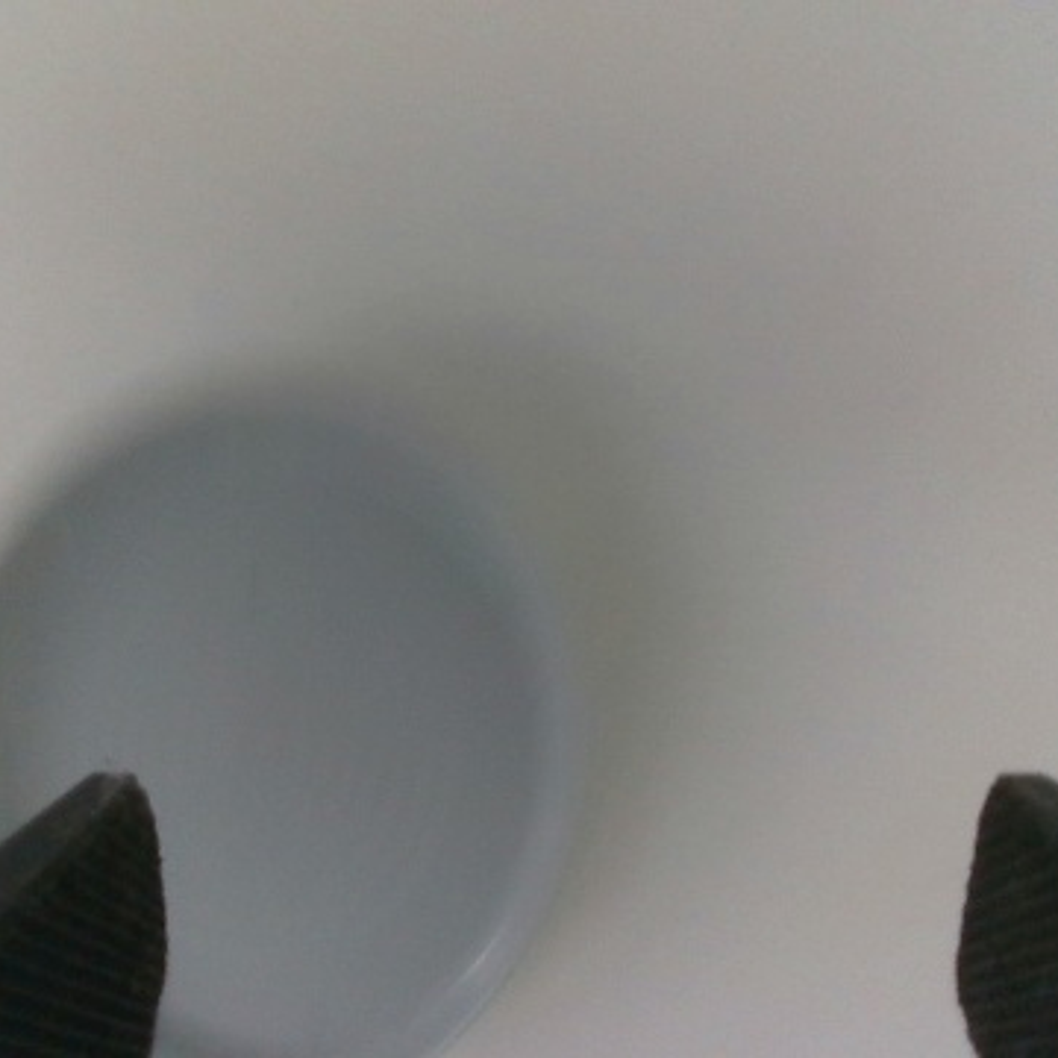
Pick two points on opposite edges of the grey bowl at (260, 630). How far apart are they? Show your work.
Actual size ≈ 20.5 cm
Edge pixels: (24, 532), (520, 942)
Size in the image = √((520 - 24)² + (942 - 532)²) = 644 px
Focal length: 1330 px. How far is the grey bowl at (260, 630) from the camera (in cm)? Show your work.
Depth = focal length · actual size / size in the image = 1330 · 20.5 / 644 = 42.3 cm
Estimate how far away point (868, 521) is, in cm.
37.3
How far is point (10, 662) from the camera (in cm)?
42.4
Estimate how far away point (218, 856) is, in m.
0.390
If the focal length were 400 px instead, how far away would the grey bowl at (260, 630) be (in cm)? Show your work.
Depth = focal length · actual size / size in the image = 400 · 20.5 / 644 = 12.7 cm
